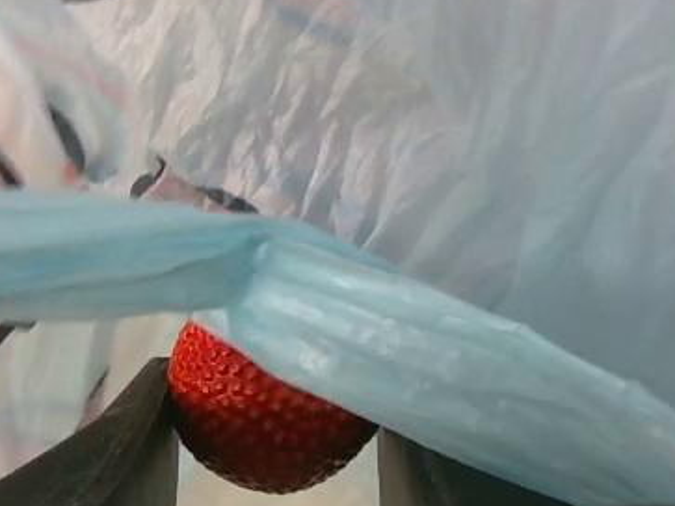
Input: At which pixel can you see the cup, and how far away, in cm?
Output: not visible
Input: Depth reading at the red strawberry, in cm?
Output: about 11.8 centimetres
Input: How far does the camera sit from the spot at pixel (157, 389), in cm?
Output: about 12.3 centimetres
